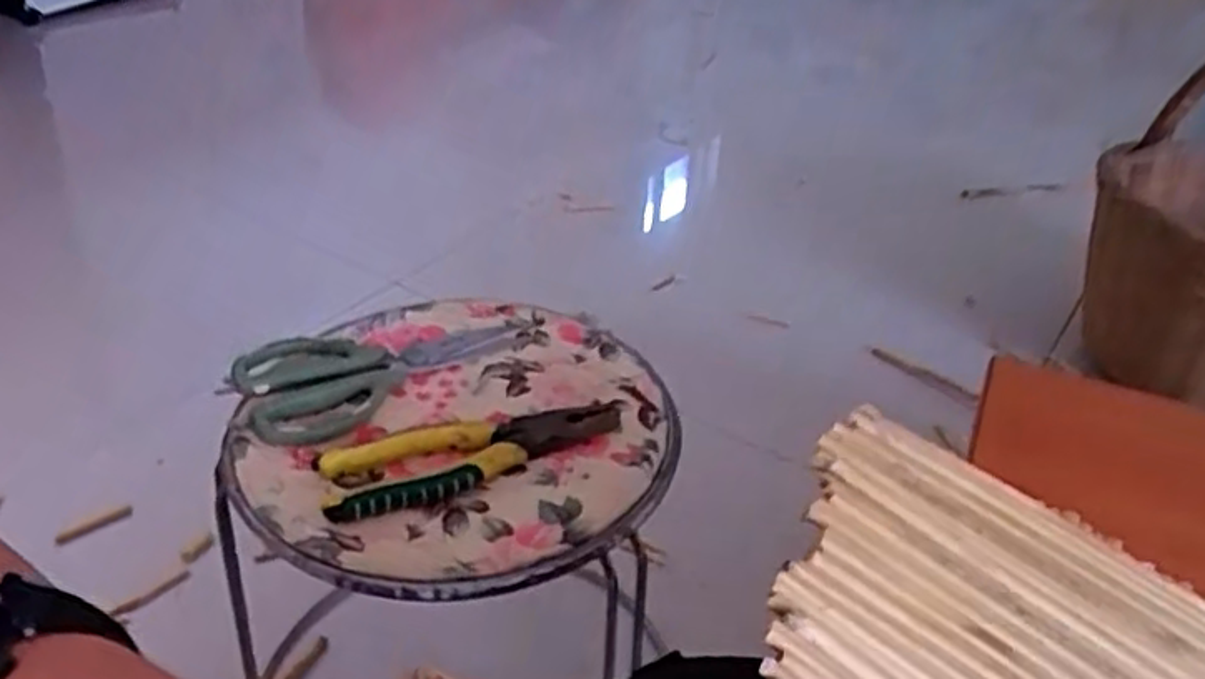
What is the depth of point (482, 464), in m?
0.599
